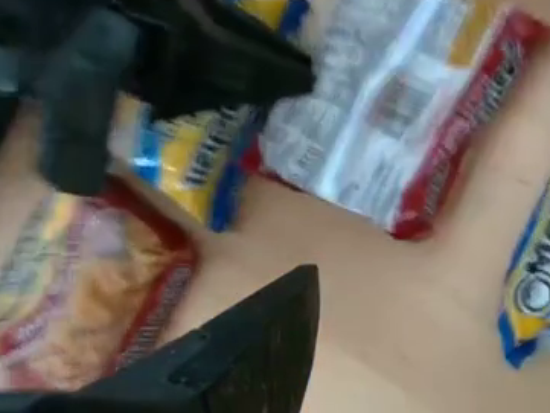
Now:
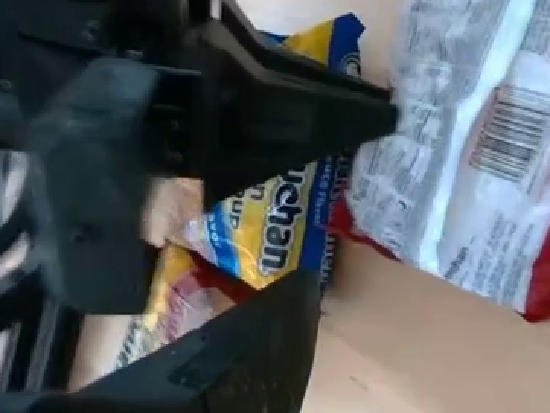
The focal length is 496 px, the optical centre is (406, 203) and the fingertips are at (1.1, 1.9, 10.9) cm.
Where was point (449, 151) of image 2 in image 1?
[354, 110]
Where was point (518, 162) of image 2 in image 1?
[401, 125]
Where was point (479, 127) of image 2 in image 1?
[378, 97]
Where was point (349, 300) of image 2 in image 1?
[245, 228]
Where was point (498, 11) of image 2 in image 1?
[404, 19]
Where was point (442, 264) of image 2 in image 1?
[336, 191]
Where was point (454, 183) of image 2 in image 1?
[354, 134]
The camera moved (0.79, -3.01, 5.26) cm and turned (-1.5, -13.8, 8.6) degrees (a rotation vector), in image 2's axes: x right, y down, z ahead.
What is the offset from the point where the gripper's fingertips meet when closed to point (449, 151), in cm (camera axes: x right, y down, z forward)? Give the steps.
Same point in image 1: (354, 110)
Lens distortion: small
Corrected for the turn = (354, 110) rotated by (1.5, 13.8, -8.6) degrees = (459, 96)
Shift in y = 96 - 151 = -55 px
Pixels from centre = 96 - 203 = -107 px
Depth = (focal length * move down - pixels from centre * move ahead) / shift = (496 * (-3.01) - (-107) * 5.26) / (-55) = (-1492.96 - (-562.82)) / (-55) = -930.14 / (-55) = 16.9 cm
Right of the camera = (x - centre x) * depth / focal length = (449 - 406) * 16.9 / 496 = 1.5 cm
Down from the camera = (y - centre y) * depth / focal length = (151 - 203) * 16.9 / 496 = -1.8 cm
From the fingertips = (right, down, depth) - fingertips = (1.5, -1.8, 16.9) - (1.1, 1.9, 10.9) = (0.4, -3.7, 6.0) cm
Between the fingers? no
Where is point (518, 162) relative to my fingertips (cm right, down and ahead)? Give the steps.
Same point in image 1: (401, 125)
Lens distortion: small
Corrected for the turn = (401, 125) rotated by (1.5, 13.8, -8.6) degrees = (509, 102)
Shift in y = 102 - 162 = -60 px
Pixels from centre = 102 - 203 = -101 px
Depth = (focal length * move down - pixels from centre * move ahead) / shift = (496 * (-3.01) - (-101) * 5.26) / (-60) = (-1492.96 - (-531.26)) / (-60) = -961.7 / (-60) = 16.0 cm
Right of the camera = (x - centre x) * depth / focal length = (518 - 406) * 16.0 / 496 = 3.6 cm
Down from the camera = (y - centre y) * depth / focal length = (162 - 203) * 16.0 / 496 = -1.3 cm
From the fingertips = (right, down, depth) - fingertips = (3.6, -1.3, 16.0) - (1.1, 1.9, 10.9) = (2.5, -3.2, 5.1) cm
Between the fingers? no
